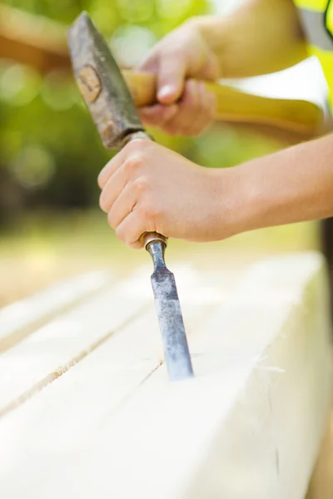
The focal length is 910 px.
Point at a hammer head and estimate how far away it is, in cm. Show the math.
Location: (101, 84)
Opposite edges: (77, 19), (120, 147)
Apparent size = √((120 - 77)² + (147 - 19)²) = 135 px
Actual size ≈ 11.3 cm
Distance from the camera = focal length · actual size / apparent size = 910 · 11.3 / 135 = 76.2 cm
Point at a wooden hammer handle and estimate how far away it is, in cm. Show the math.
Location: (239, 105)
Opposite edges: (127, 83), (322, 120)
Apparent size = √((322 - 127)² + (120 - 83)²) = 198 px
Actual size ≈ 20.8 cm
Distance from the camera = focal length · actual size / apparent size = 910 · 20.8 / 198 = 95.6 cm
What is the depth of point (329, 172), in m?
0.647
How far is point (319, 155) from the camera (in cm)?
64.9
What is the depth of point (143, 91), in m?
0.839
